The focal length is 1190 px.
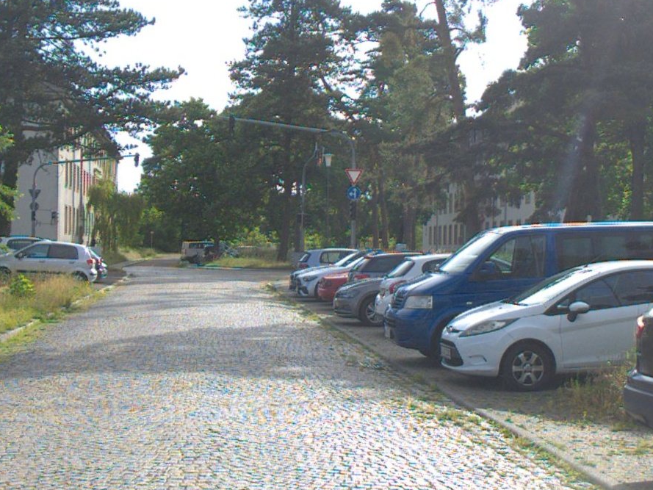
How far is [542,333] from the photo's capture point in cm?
1422

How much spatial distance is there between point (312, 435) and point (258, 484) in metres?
2.26

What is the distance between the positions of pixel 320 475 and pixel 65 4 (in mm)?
55978

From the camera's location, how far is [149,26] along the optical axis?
2388 inches

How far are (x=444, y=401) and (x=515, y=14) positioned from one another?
28529 mm

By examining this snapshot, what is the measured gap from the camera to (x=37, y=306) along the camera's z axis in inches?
974

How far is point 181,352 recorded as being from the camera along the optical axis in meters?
17.3

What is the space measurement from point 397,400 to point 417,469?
14.3ft

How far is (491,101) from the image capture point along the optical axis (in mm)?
42208

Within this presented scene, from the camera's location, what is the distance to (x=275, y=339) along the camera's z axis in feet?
65.1

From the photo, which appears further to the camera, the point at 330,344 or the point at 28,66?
the point at 28,66

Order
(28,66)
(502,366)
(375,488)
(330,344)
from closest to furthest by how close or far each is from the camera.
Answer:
(375,488)
(502,366)
(330,344)
(28,66)

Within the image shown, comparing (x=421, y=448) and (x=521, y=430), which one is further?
(x=521, y=430)

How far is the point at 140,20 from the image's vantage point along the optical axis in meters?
60.9

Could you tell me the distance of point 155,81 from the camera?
5948cm

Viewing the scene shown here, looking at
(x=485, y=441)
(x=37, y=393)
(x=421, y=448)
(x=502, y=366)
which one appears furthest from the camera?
(x=502, y=366)

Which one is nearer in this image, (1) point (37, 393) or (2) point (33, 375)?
(1) point (37, 393)

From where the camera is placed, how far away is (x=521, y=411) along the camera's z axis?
1228cm

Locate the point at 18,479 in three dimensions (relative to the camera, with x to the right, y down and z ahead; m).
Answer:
(-2.02, 1.47, 7.71)

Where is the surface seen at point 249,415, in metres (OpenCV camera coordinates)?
(-0.71, 1.49, 10.87)

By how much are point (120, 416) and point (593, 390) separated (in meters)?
5.23

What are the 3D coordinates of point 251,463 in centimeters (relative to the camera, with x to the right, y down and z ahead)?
(-53, 147, 832)

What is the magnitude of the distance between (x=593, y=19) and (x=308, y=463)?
34866 mm
